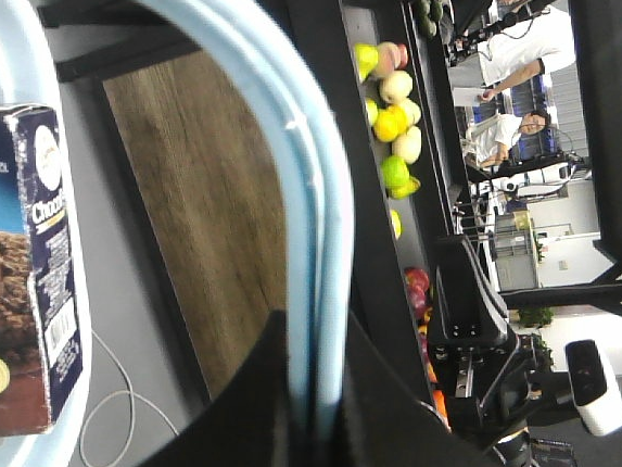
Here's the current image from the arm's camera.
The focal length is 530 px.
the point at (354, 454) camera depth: 67 millimetres
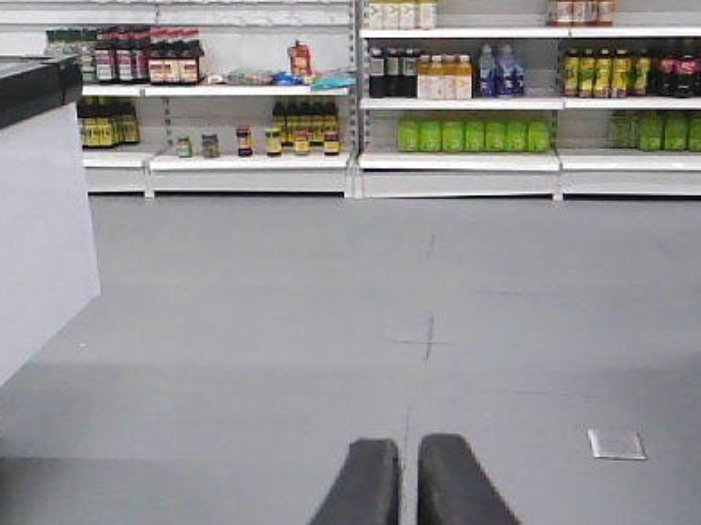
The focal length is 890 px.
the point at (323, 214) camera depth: 3717 millimetres
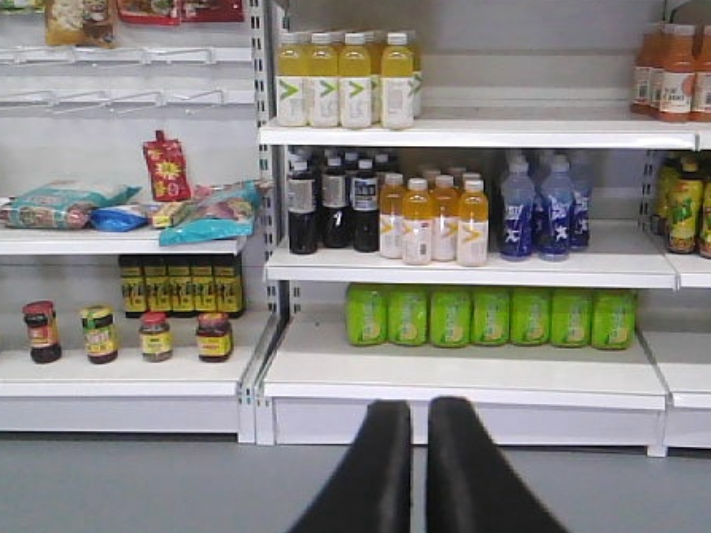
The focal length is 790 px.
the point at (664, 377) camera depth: 1625 millimetres
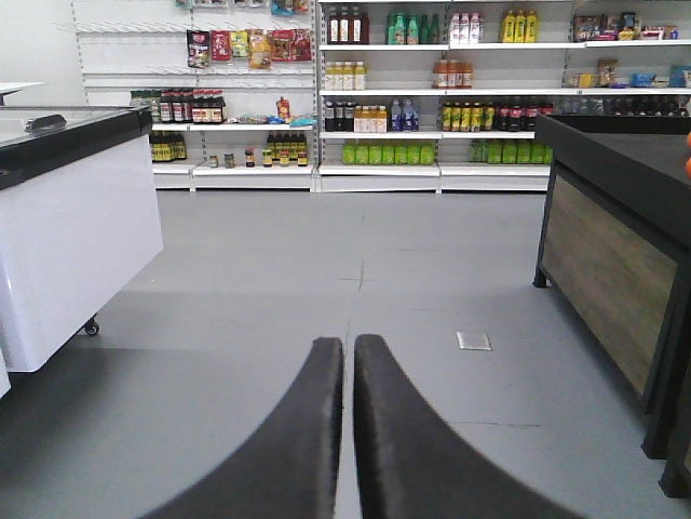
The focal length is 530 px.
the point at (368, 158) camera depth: 3996 millimetres
